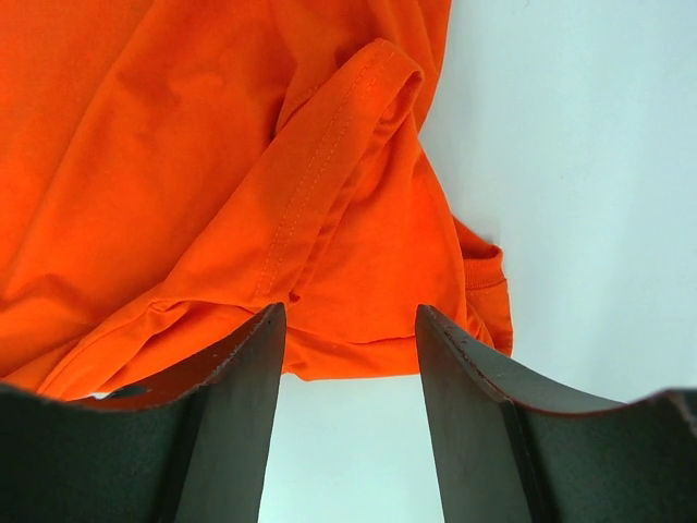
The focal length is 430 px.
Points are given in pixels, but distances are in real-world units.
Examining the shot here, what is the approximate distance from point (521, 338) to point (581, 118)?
0.457ft

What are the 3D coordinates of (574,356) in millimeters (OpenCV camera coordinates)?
(150, 62, 286)

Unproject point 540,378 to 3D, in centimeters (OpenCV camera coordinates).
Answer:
(3.7, 2.3, 8.5)

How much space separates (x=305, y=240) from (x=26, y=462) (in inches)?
7.24

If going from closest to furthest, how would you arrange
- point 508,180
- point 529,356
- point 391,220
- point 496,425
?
point 496,425 < point 391,220 < point 508,180 < point 529,356

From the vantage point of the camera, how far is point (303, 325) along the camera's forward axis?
24.8 cm

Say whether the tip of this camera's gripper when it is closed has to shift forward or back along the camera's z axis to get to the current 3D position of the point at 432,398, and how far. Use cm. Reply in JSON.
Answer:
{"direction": "back", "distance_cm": 3.1}

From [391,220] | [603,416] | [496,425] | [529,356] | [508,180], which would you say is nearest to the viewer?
[603,416]

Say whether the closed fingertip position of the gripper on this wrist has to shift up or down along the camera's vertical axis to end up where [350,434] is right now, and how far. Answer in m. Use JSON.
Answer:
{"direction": "down", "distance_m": 0.103}

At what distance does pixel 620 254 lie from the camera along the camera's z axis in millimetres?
264

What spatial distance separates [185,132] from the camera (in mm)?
231

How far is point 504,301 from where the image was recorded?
0.26 m

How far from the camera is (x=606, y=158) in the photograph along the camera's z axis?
0.807 ft

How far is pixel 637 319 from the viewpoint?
27.9cm

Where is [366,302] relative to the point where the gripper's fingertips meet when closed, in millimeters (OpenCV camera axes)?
(9, 5, 94)

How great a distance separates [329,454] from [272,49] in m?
0.26

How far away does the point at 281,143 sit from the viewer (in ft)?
0.65

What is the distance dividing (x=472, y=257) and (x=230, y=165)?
0.15 metres

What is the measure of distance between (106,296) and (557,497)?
0.27 m

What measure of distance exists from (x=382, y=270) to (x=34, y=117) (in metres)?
0.21

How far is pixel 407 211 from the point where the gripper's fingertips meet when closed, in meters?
0.09

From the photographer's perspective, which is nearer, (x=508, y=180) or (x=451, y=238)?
(x=451, y=238)

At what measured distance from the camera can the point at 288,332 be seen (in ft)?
0.82

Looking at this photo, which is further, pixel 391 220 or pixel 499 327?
pixel 499 327

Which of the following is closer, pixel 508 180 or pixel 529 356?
pixel 508 180

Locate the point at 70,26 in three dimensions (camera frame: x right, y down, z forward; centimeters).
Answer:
(-14.6, -12.2, 21.7)

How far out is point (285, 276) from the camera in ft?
0.74
